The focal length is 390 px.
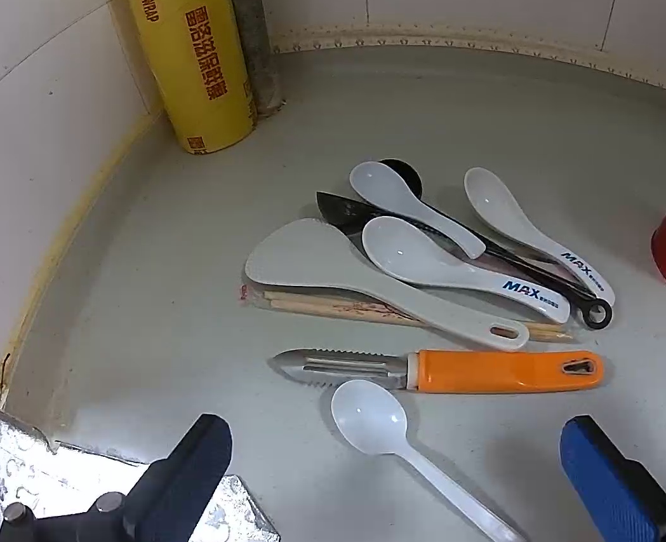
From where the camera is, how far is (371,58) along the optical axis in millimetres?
415

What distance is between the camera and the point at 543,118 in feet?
1.14

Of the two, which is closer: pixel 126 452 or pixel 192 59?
pixel 126 452

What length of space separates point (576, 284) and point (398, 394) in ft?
0.43

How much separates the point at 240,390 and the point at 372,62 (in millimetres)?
390

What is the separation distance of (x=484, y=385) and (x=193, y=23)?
0.34 metres

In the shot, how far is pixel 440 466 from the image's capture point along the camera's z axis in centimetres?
17.5

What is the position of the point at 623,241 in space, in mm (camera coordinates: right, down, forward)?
(222, -28, 241)

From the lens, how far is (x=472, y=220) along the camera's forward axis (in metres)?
0.27

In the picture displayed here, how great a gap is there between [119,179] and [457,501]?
0.36 m

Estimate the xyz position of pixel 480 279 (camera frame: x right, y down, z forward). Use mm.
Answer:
(88, 4, 224)

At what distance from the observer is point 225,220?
305 millimetres

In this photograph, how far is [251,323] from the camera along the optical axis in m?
0.24

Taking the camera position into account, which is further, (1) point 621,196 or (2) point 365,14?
(2) point 365,14

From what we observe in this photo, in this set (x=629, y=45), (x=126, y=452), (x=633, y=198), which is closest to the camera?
(x=126, y=452)

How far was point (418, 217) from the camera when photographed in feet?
0.82

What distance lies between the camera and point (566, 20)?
0.33 metres

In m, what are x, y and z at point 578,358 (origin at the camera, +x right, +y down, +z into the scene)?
(0.137, 0.047, 0.184)

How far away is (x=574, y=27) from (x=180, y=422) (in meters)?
0.54

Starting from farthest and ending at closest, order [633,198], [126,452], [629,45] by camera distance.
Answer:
[629,45], [633,198], [126,452]

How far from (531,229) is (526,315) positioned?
0.07m

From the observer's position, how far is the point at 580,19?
319 millimetres

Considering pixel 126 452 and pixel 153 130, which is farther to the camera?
pixel 153 130
